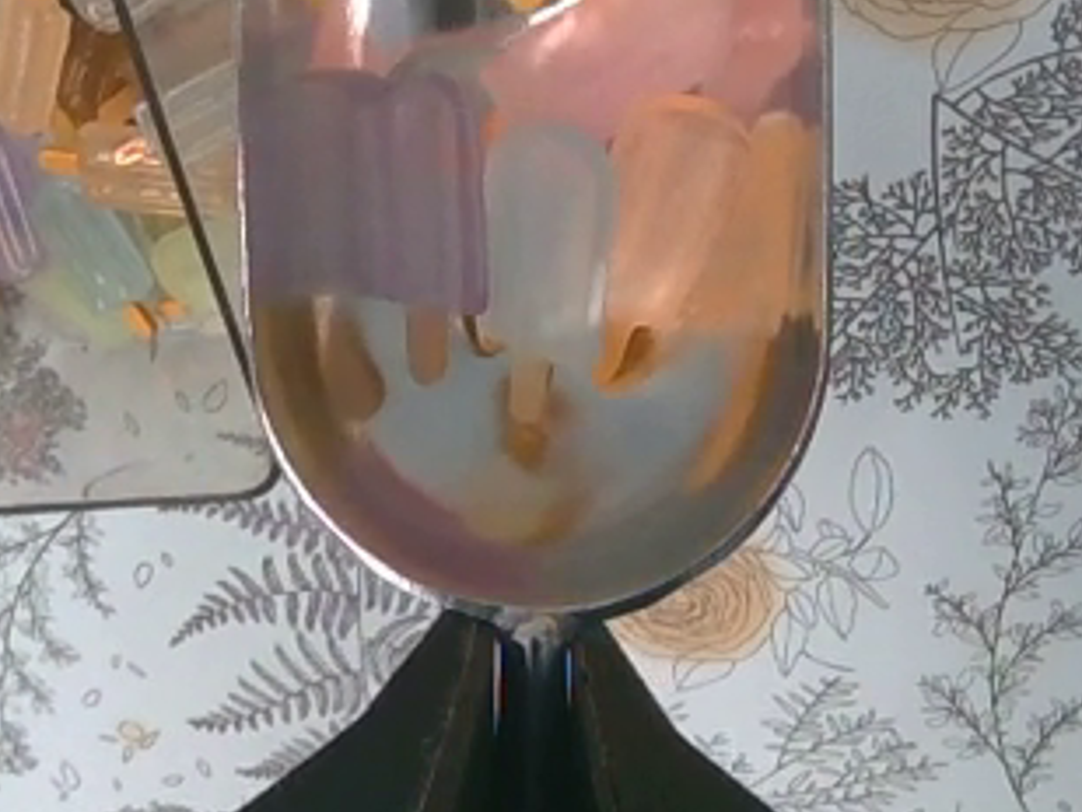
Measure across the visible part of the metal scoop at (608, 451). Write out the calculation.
Physical size ≈ 5.3 cm
Opposite edges: (278, 451), (800, 451)
Size in the image = 800 - 278 = 522 px
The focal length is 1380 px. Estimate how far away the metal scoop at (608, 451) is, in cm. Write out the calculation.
Depth = focal length × physical size / size in the image = 1380 × 5.3 / 522 = 14.0 cm
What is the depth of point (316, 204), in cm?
13.7
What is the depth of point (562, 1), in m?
0.131
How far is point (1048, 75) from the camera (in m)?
0.220
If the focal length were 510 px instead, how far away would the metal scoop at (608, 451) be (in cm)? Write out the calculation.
Depth = focal length × physical size / size in the image = 510 × 5.3 / 522 = 5.2 cm
